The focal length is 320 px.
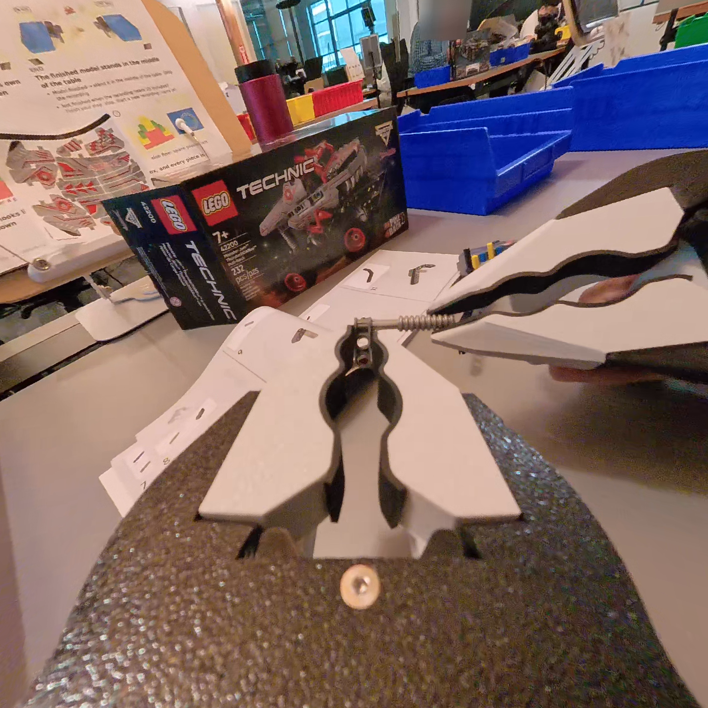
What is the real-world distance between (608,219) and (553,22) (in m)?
5.059

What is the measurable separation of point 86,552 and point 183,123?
0.425m

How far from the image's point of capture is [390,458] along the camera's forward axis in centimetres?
7.5

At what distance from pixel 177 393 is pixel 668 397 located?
1.184 ft

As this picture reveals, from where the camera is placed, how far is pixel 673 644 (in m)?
0.111

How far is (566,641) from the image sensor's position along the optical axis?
0.138 ft

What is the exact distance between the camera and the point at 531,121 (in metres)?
0.506

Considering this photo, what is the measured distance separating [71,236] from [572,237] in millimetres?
411

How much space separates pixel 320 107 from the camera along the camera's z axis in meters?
1.867

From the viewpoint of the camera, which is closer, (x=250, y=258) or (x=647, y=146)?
(x=250, y=258)

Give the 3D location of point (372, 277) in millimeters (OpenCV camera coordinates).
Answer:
(22, -87, 376)

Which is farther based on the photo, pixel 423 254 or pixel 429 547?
pixel 423 254

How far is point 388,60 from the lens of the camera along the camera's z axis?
3.052 meters

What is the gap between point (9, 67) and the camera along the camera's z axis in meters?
0.318

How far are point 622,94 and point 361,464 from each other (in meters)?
0.693

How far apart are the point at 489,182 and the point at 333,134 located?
0.200 meters

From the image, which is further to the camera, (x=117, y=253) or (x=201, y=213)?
(x=117, y=253)

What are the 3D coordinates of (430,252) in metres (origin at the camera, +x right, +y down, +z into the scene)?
(0.093, -0.122, 0.394)

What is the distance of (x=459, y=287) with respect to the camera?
141 mm

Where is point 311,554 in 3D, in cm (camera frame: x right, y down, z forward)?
(-2.1, 10.1, 15.9)

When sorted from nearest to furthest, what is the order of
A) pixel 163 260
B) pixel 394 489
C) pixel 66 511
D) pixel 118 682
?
pixel 118 682 → pixel 394 489 → pixel 66 511 → pixel 163 260

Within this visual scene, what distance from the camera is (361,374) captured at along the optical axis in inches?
10.10

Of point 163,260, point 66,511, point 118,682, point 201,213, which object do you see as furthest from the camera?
point 163,260
